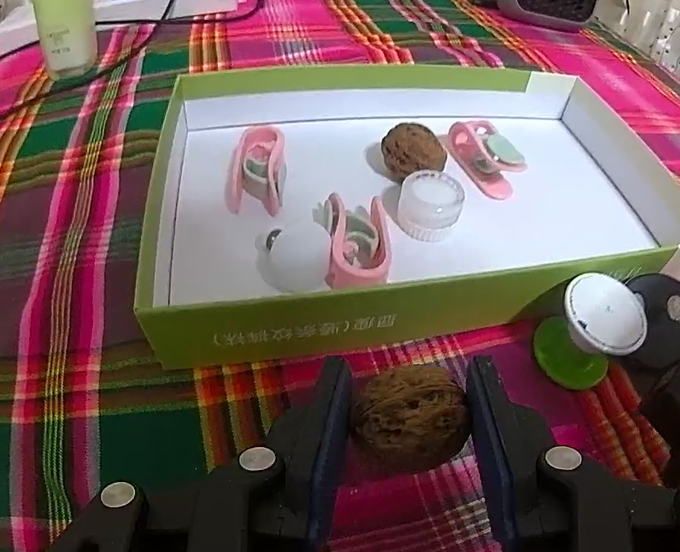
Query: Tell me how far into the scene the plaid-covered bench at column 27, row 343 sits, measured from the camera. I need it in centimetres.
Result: About 15.6 centimetres.
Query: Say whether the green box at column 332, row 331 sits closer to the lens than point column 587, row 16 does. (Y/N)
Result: Y.
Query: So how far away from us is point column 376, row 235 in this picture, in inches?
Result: About 7.1 inches.
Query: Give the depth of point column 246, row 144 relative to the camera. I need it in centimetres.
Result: About 21.0 centimetres.
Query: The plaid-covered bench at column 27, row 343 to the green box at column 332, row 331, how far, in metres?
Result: About 0.123 metres.
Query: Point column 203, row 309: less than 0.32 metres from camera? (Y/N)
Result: Y.
